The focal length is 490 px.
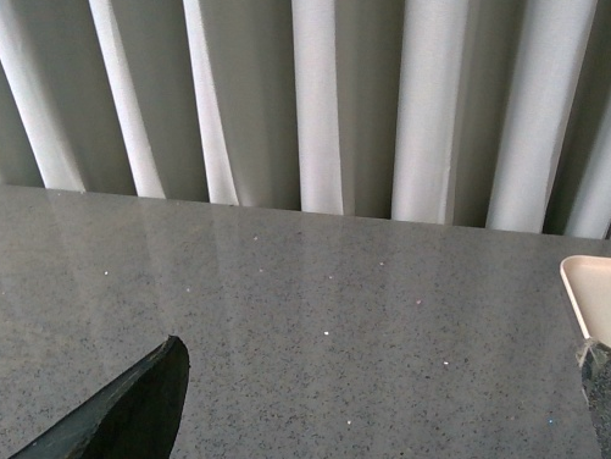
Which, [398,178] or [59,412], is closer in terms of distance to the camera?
[59,412]

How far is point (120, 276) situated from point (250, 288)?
0.515 feet

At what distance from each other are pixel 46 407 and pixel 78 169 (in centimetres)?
45.5

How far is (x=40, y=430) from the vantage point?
386 mm

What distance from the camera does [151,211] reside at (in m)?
0.726

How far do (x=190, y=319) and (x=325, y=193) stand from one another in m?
0.276

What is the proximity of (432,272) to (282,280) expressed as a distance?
0.174 metres

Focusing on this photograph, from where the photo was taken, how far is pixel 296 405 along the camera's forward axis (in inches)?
15.48

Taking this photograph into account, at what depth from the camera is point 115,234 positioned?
2.189ft

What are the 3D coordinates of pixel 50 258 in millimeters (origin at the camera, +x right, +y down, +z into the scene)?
(-314, 36, 617)

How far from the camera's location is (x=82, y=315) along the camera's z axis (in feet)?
1.681

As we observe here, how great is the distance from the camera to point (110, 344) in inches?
18.49

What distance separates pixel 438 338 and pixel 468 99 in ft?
0.993

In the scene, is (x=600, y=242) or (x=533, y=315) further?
(x=600, y=242)

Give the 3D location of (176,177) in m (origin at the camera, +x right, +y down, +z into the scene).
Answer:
(-0.192, -0.077, 0.746)

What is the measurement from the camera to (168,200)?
758mm

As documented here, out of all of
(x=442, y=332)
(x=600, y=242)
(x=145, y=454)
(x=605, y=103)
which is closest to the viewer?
(x=145, y=454)

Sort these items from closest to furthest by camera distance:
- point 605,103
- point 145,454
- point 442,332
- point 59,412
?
point 145,454 → point 59,412 → point 442,332 → point 605,103

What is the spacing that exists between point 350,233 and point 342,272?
9.8 cm

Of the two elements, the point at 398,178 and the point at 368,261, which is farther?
the point at 398,178

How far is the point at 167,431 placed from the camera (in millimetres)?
91

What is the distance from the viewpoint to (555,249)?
1.958 feet

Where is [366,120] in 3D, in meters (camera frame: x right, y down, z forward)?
(0.080, -0.142, 0.639)
